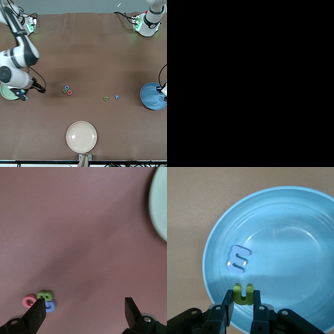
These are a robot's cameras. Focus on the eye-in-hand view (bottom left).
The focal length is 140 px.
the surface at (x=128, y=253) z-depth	0.278 m
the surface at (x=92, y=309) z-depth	0.328 m
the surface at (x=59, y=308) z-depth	0.329 m
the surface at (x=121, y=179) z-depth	0.235 m
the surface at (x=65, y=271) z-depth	0.296 m
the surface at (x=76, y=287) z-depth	0.308 m
